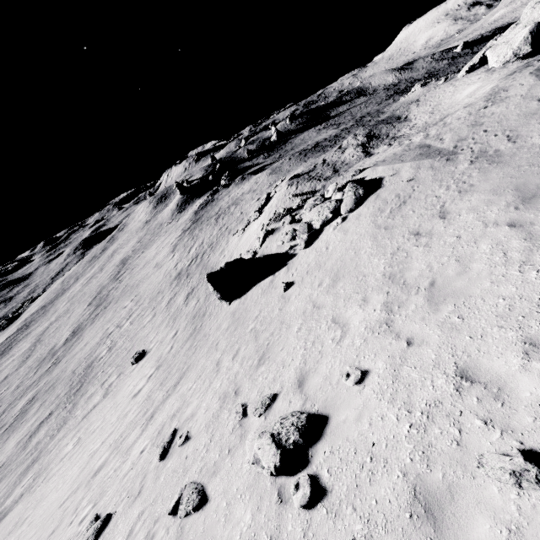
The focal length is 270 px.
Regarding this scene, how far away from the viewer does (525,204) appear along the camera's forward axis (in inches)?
283

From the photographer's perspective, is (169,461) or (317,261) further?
(317,261)

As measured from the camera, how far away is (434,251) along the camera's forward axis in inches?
318

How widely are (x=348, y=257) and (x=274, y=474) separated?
796 centimetres

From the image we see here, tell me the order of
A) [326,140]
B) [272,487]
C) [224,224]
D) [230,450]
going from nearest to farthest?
[272,487], [230,450], [224,224], [326,140]

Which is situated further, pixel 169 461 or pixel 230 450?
pixel 169 461

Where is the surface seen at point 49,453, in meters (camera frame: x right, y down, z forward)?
(-14.77, 12.29, 18.08)

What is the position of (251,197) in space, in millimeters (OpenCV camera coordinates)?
(-2793, -10612, 39719)

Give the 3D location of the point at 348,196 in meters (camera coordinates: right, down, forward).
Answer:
(4.00, -3.79, 13.85)

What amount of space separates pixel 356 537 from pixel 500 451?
2.40m

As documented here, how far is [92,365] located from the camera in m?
27.7

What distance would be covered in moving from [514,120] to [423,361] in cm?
1075

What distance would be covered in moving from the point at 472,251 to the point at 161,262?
40.7 m

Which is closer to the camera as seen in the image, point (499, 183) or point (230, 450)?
point (230, 450)

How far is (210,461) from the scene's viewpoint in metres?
7.50

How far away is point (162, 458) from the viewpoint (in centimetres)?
914

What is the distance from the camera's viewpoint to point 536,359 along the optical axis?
4.29 m

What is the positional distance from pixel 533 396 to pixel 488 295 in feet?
8.14

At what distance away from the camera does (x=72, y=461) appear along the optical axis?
48.4 ft

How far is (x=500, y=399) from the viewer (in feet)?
13.6

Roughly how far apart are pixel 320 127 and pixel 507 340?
276ft

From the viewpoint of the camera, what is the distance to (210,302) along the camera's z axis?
19.8 m

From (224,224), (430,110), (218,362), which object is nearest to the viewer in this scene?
(218,362)
